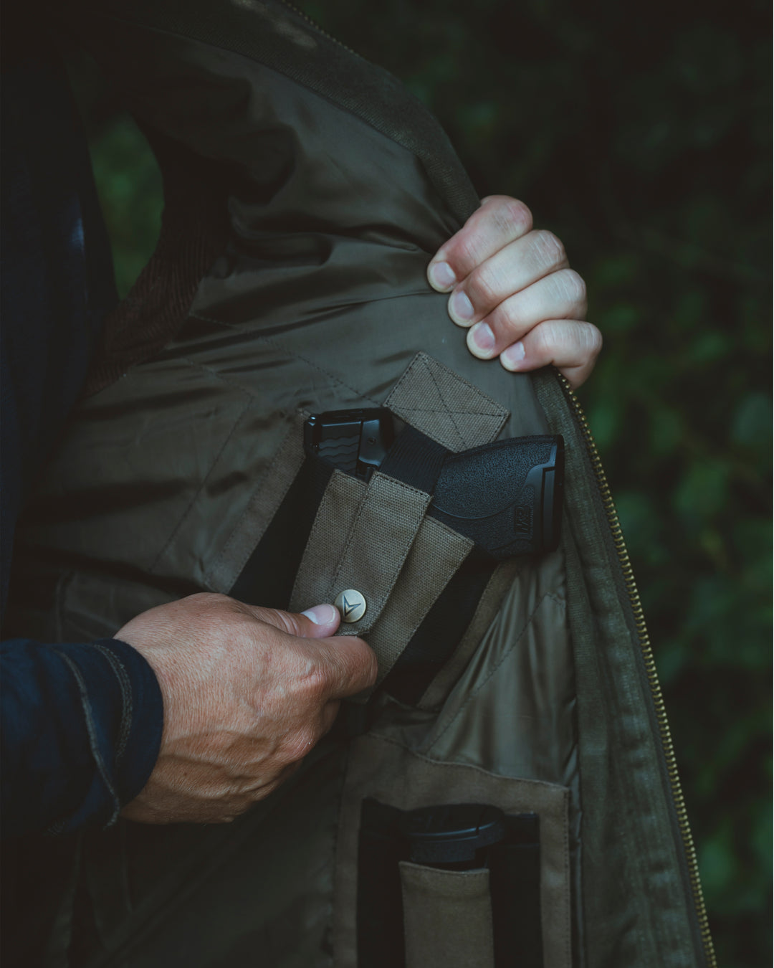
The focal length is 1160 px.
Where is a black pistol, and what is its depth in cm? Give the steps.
Position in the image: (464, 481)
Edge pixels: (306, 425), (559, 512)
Apparent size = √((559 - 306)² + (512 - 425)²) = 268 px
Physical size ≈ 12.5 cm
Depth = focal length × physical size / apparent size = 1160 × 12.5 / 268 = 54.1 cm
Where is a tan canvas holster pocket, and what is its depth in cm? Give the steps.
Position in the image: (378, 559)
Edge pixels: (362, 482), (393, 664)
Apparent size = √((393 - 362)² + (664 - 482)²) = 185 px
Physical size ≈ 8.9 cm
Depth = focal length × physical size / apparent size = 1160 × 8.9 / 185 = 55.8 cm
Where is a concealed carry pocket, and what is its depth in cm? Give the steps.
Position in the image: (384, 533)
Edge pixels: (364, 696), (442, 365)
Apparent size = √((442 - 364)² + (696 - 365)²) = 340 px
Physical size ≈ 16.5 cm
Depth = focal length × physical size / apparent size = 1160 × 16.5 / 340 = 56.3 cm
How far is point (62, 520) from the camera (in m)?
0.628
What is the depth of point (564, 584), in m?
0.558
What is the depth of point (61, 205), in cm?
59.4
